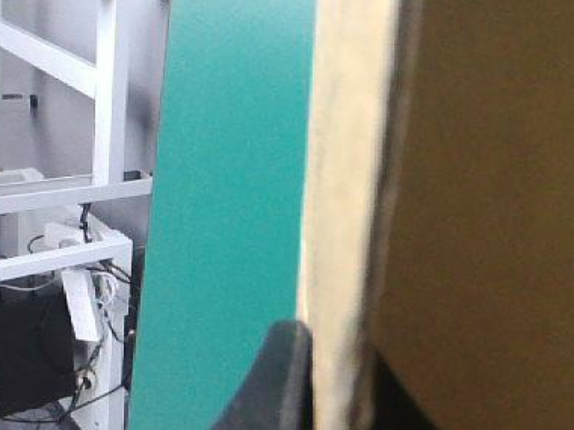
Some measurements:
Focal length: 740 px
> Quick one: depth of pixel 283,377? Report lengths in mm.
97 millimetres
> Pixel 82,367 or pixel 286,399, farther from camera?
pixel 82,367
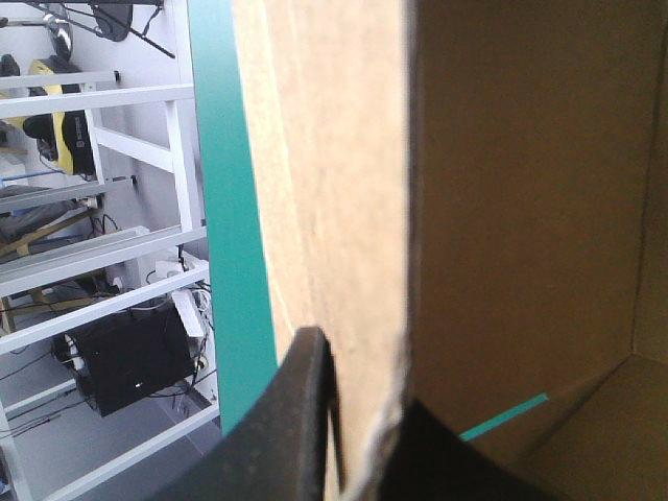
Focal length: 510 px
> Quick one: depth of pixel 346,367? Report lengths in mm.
94 millimetres
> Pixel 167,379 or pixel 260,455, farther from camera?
pixel 167,379
